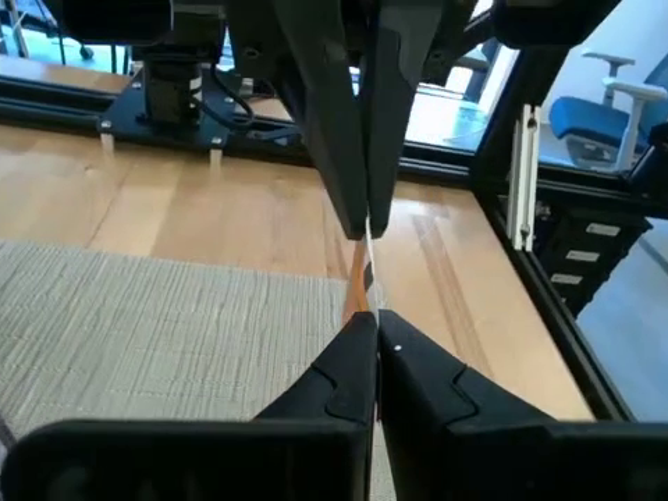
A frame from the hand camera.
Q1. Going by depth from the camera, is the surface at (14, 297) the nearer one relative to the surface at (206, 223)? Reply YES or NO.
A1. YES

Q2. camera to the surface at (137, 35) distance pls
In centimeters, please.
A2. approx. 15 cm

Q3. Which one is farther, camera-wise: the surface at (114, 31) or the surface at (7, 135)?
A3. the surface at (7, 135)

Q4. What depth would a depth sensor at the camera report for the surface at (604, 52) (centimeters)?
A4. approx. 235 cm

